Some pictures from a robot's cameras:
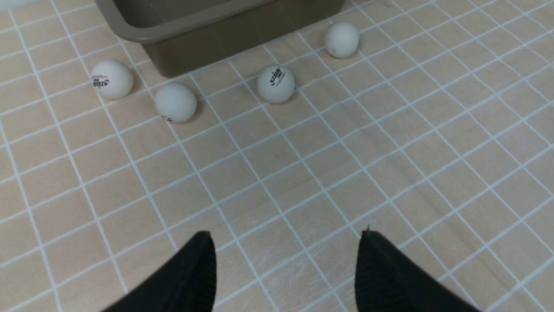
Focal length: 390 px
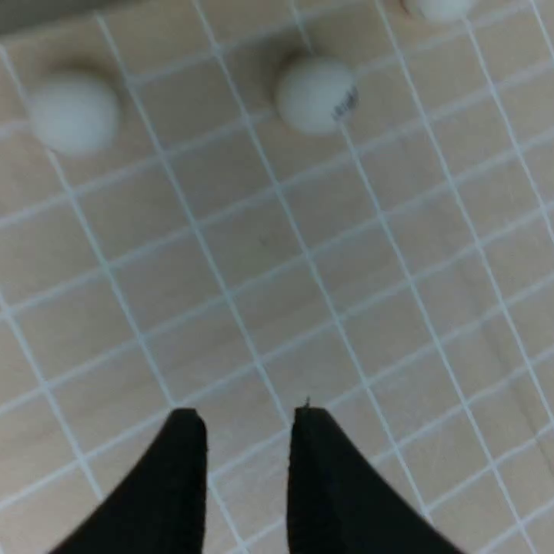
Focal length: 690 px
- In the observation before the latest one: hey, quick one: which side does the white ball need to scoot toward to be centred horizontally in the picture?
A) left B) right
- B)
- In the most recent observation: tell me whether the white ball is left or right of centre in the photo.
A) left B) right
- A)
